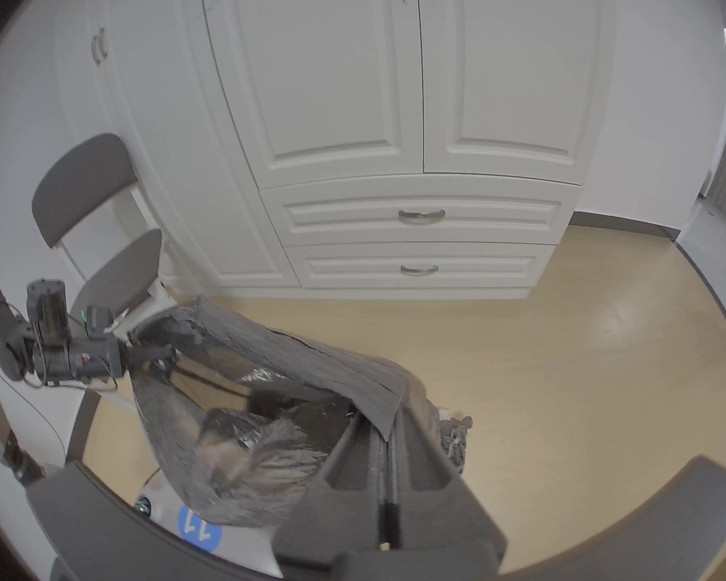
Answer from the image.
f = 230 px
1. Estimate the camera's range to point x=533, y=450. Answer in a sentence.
The distance from the camera to point x=533, y=450 is 400 mm.
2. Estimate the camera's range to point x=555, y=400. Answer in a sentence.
The distance from the camera to point x=555, y=400 is 462 mm.
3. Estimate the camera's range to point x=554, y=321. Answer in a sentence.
The distance from the camera to point x=554, y=321 is 617 mm.
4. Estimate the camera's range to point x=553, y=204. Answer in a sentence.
The distance from the camera to point x=553, y=204 is 413 mm.
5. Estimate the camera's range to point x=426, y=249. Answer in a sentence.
The distance from the camera to point x=426, y=249 is 589 mm.
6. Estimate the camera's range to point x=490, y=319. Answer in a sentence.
The distance from the camera to point x=490, y=319 is 676 mm.
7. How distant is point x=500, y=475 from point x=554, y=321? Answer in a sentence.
The vector from point x=554, y=321 to point x=500, y=475 has a length of 526 mm.
